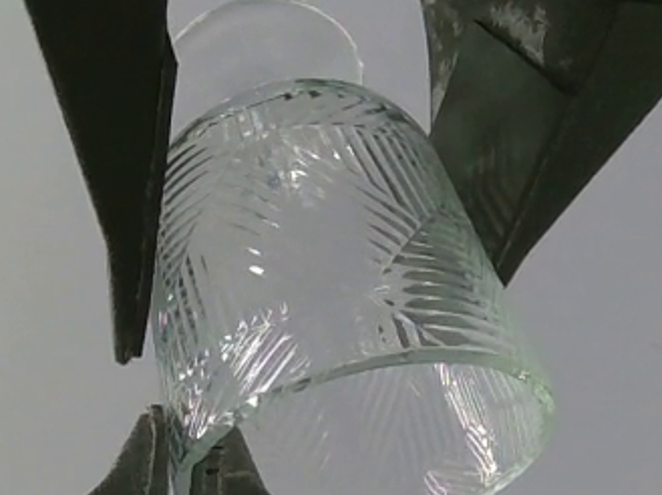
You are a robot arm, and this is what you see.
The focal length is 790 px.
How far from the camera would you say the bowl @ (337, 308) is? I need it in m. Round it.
0.13 m.
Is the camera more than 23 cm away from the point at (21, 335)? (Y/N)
Y.
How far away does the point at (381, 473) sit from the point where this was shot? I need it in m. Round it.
0.16 m.
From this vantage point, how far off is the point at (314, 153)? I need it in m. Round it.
0.15 m.
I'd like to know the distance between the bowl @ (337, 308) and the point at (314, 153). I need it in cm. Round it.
4 cm.
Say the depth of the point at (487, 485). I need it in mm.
153 mm.
